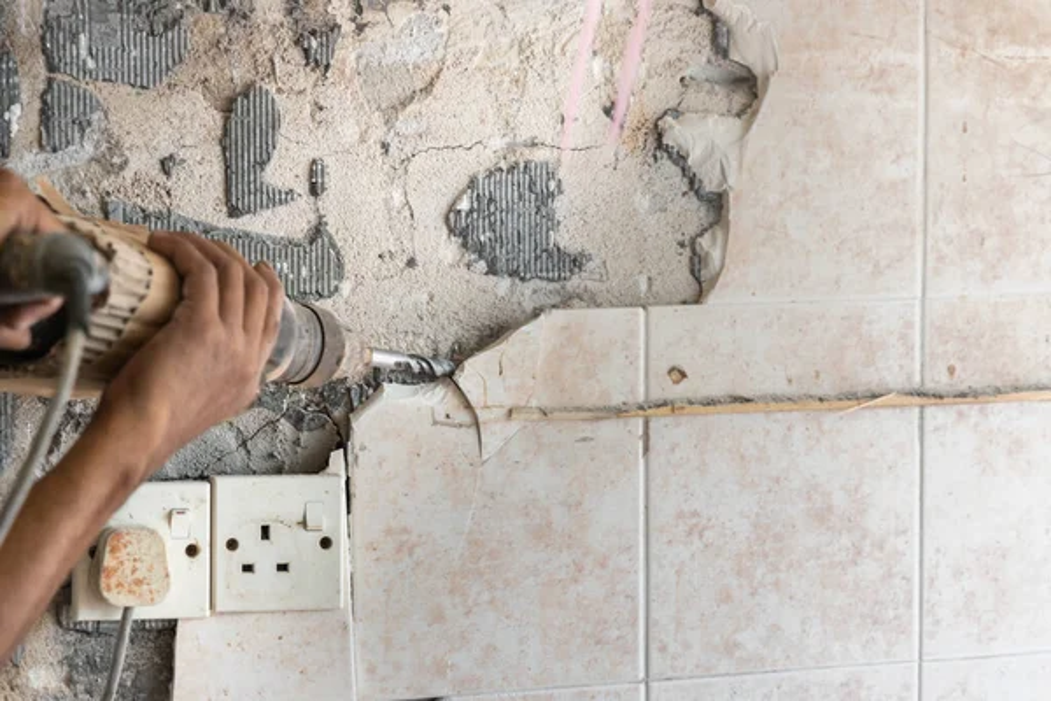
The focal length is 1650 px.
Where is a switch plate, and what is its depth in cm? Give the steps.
Pixel: (279, 542)
Edge pixels: (226, 612), (331, 474)
Apparent size = √((331 − 226)² + (612 − 474)²) = 173 px
Actual size ≈ 11.1 cm
Distance from the camera = focal length × actual size ÷ apparent size = 1650 × 11.1 ÷ 173 = 105.9 cm
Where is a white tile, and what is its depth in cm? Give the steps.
Pixel: (782, 540)
Edge pixels: (652, 617), (915, 467)
Apparent size = √((915 − 652)² + (617 − 467)²) = 303 px
Actual size ≈ 20.7 cm
Distance from the camera = focal length × actual size ÷ apparent size = 1650 × 20.7 ÷ 303 = 112.7 cm
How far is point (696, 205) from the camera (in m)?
1.114
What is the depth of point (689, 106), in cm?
110.7
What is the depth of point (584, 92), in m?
1.094
